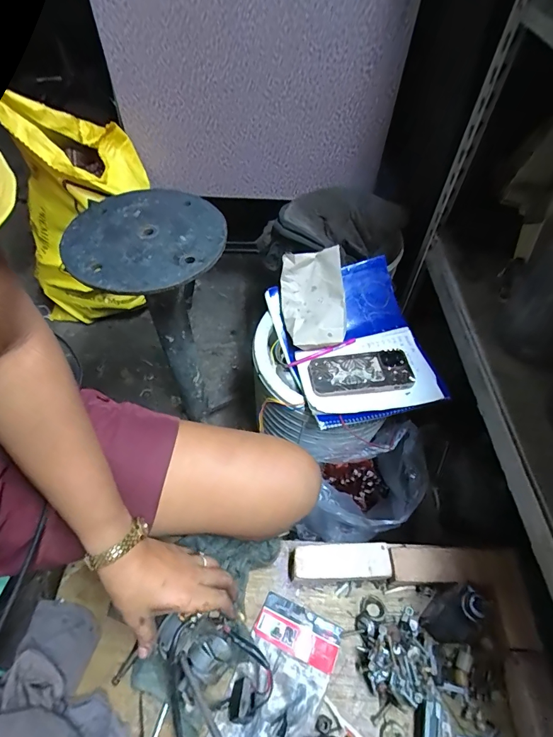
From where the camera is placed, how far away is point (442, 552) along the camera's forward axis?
1.643 feet

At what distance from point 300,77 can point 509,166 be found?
41.9 cm

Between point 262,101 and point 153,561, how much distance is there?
830mm

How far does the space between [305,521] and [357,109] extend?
0.79 m

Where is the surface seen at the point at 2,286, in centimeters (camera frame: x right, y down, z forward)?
(-18.7, -5.6, 26.7)

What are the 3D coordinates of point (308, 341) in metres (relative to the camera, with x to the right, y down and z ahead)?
(0.055, -0.048, 0.677)

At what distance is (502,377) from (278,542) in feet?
1.39

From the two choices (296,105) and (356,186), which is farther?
(356,186)

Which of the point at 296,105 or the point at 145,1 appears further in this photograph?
the point at 296,105

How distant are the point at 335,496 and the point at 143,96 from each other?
0.85m

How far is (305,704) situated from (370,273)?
64.3 centimetres

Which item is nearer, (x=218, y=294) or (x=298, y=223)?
(x=298, y=223)

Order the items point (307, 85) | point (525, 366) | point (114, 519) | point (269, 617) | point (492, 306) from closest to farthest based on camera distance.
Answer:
1. point (114, 519)
2. point (269, 617)
3. point (525, 366)
4. point (492, 306)
5. point (307, 85)

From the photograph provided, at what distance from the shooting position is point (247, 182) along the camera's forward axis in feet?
3.06

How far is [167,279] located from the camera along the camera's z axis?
47.9cm

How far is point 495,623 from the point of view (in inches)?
18.41

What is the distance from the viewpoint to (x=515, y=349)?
23.91 inches

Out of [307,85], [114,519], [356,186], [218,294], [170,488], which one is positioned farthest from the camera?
[218,294]

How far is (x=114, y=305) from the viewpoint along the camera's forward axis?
112.7 centimetres

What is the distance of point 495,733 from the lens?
42.8 cm

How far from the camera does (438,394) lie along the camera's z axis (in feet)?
2.01

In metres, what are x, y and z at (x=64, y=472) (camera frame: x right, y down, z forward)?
(-0.185, 0.091, 0.340)

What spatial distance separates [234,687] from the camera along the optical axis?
0.44 metres
